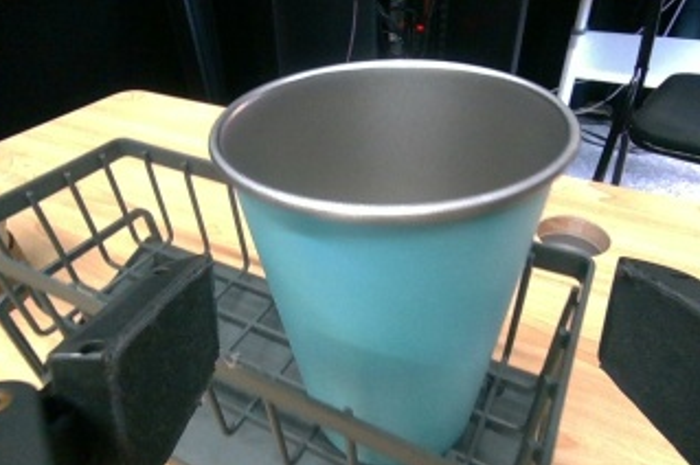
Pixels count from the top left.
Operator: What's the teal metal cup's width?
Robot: 74 millimetres.
